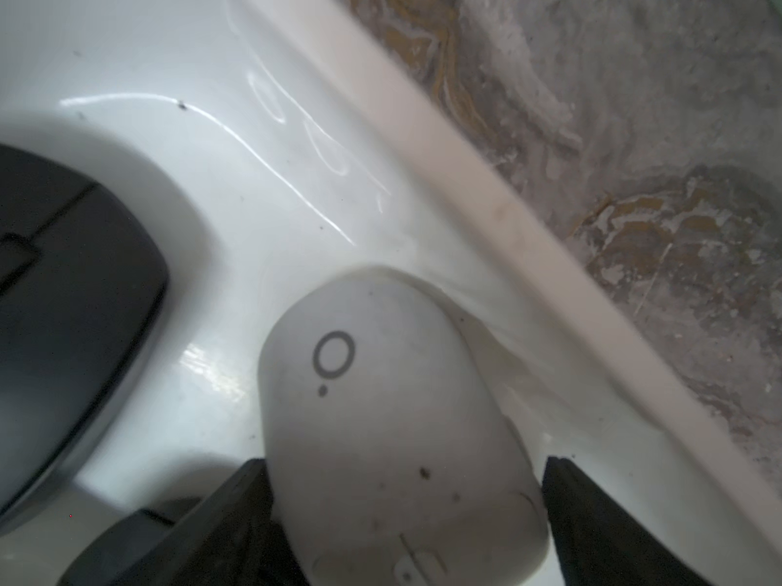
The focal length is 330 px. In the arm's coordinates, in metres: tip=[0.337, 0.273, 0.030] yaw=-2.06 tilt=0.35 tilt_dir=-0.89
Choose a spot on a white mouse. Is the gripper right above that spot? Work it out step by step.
White mouse: pixel (408, 489)
Spot straight below the gripper: (412, 475)
Gap right in the image ≈ -0.004 m
Gap up in the image ≈ 0.012 m, after correcting for the viewing angle (in raw pixels, the point is below the landing spot)
Image right, in the arm's axes = (cos(yaw), sin(yaw)) = (cos(-2.06), sin(-2.06)) = (-0.470, -0.883)
Image up, in the arm's axes = (-sin(yaw), cos(yaw)) = (0.883, -0.470)
Move = gap right × image right + gap up × image up = -0.004 × (-0.470, -0.883) + 0.012 × (0.883, -0.470) = (0.012, -0.002) m
Target = tip + move = (0.337, 0.273) + (0.012, -0.002) = (0.349, 0.271) m
Length of the move = √(0.012² + (-0.002)²) = 0.012 m
Lined up (within 0.02 m)? 0.012 < 0.02, so yes
